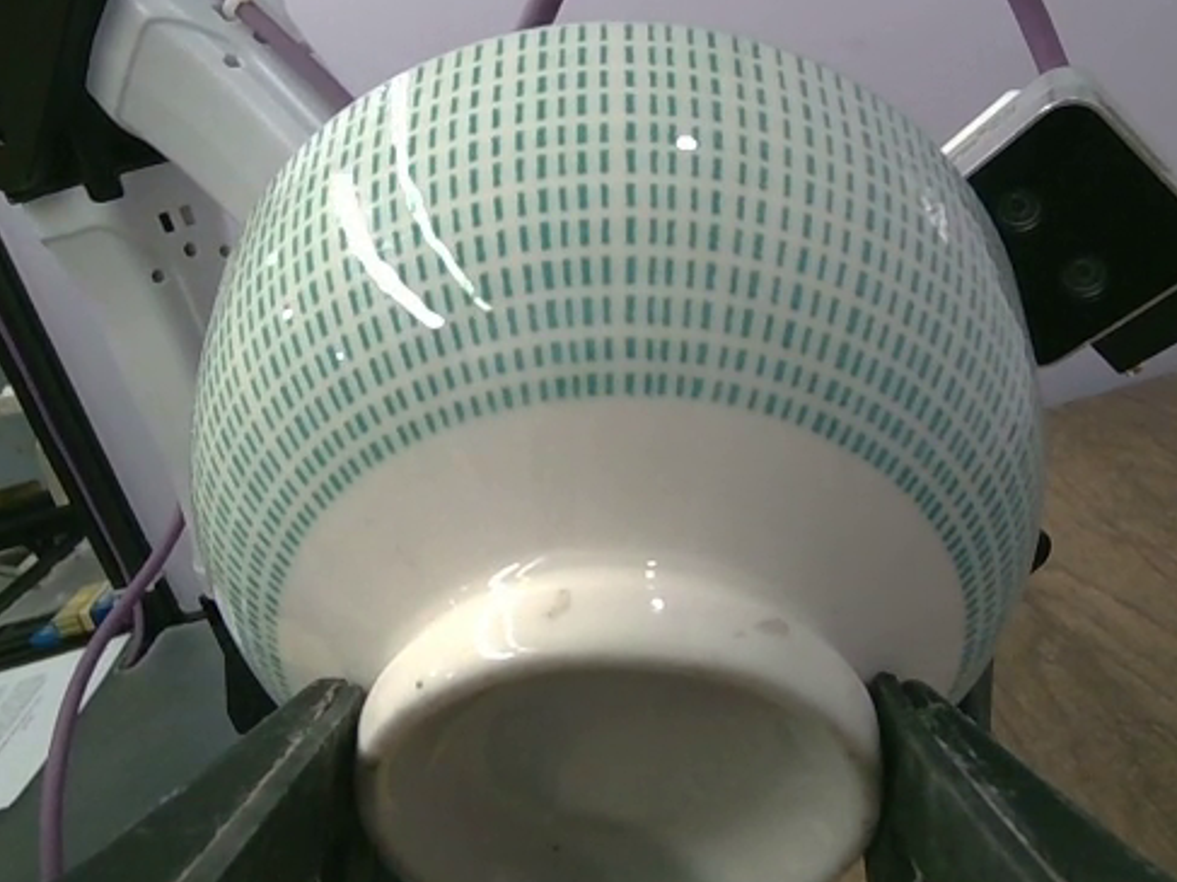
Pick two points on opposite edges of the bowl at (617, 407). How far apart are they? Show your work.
Physical size ≈ 9.0 cm
Edge pixels: (194, 484), (1040, 484)
Size in pixels = 1040 − 194 = 846 px
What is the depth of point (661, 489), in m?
0.079
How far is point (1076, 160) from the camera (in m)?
0.167
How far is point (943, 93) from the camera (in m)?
0.711
